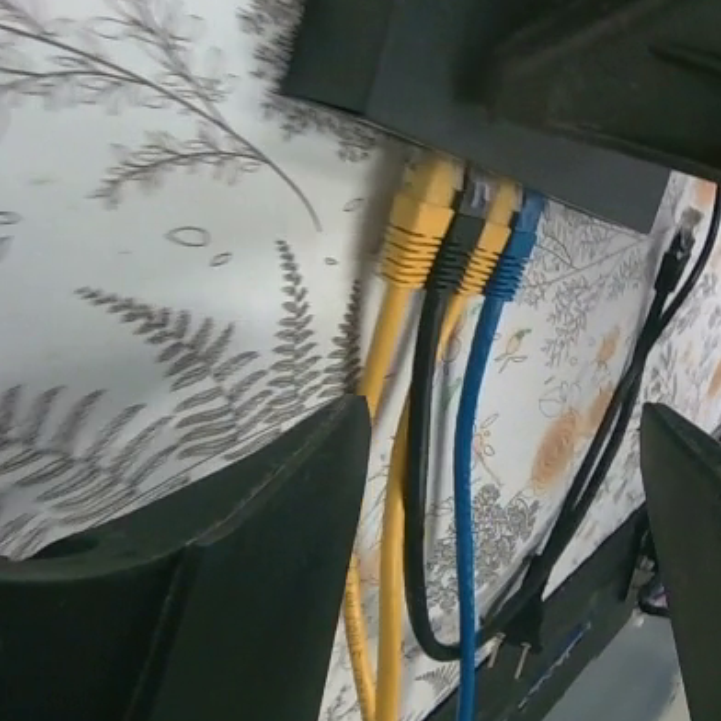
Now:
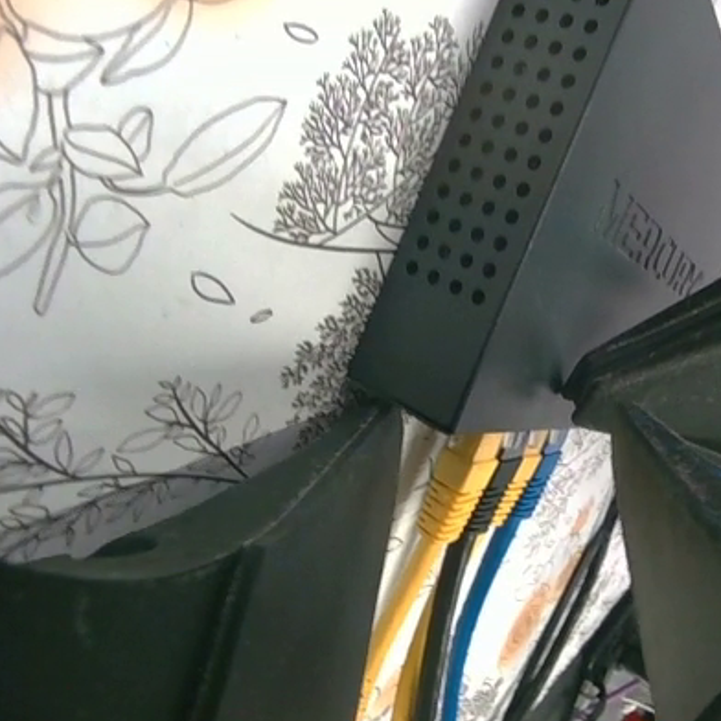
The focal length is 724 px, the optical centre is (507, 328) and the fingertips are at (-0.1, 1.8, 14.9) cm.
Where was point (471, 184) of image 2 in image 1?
out of view
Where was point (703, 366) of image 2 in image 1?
[614, 38]
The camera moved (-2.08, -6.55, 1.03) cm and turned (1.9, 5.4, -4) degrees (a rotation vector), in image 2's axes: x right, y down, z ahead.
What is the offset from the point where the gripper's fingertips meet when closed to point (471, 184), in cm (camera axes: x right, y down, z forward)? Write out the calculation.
Match in image 1: out of view, so can't triangulate
Depth ≈ 13.0 cm
Right of the camera = (x - centre x) * depth / focal length = (471 - 507) * 13.0 / 724 = -0.6 cm
Down from the camera = (y - centre y) * depth / focal length = (184 - 328) * 13.0 / 724 = -2.6 cm
Offset = (right, down, depth) - fingertips = (-0.6, -2.6, 13.0) - (-0.1, 1.8, 14.9) = (-0.5, -4.4, -1.9) cm
Is that point where the fingertips would close? no
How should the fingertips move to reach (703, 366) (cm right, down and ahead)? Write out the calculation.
Match in image 1: (614, 38)
Lens distortion: small
Corrected for the turn = (614, 38) rotated by (-1.9, -5.4, 4) degrees = (563, 74)
Shift in y = 74 - 366 = -292 px
Pixels from centre = 74 - 328 = -254 px
Depth = (focal length * move down - pixels from centre * move ahead) / shift = (724 * (-6.55) - (-254) * 1.03) / (-292) = (-4742.2 - (-261.62)) / (-292) = -4480.58 / (-292) = 15.3 cm
Right of the camera = (x - centre x) * depth / focal length = (703 - 507) * 15.3 / 724 = 4.1 cm
Down from the camera = (y - centre y) * depth / focal length = (366 - 328) * 15.3 / 724 = 0.8 cm
Offset = (right, down, depth) - fingertips = (4.1, 0.8, 15.3) - (-0.1, 1.8, 14.9) = (4.2, -1.0, 0.4) cm
Is that point where the fingertips would close? maybe
